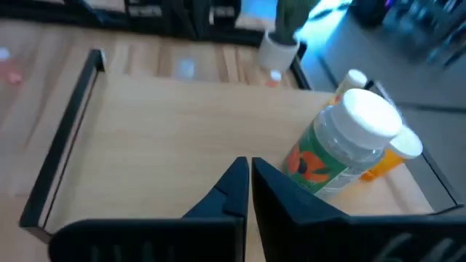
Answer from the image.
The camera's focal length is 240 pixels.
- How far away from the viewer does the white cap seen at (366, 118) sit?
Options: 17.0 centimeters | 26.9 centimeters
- 17.0 centimeters
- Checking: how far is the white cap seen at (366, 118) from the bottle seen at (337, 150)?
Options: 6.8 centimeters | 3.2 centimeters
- 3.2 centimeters
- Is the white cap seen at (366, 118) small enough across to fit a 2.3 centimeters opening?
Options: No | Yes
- No
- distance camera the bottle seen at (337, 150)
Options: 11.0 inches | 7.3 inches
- 7.3 inches
